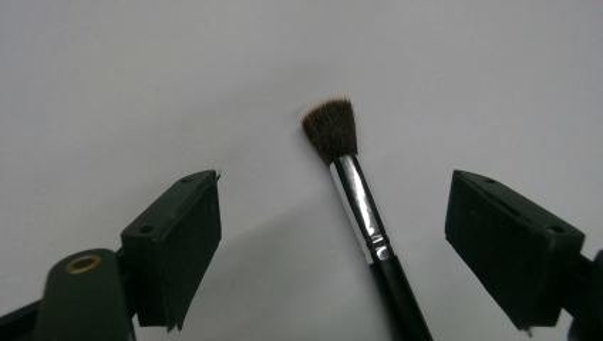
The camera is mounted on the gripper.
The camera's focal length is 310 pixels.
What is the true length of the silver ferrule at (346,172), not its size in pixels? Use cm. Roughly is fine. 5
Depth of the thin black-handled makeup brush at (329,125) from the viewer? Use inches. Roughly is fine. 6
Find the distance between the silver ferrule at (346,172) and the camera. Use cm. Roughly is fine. 14
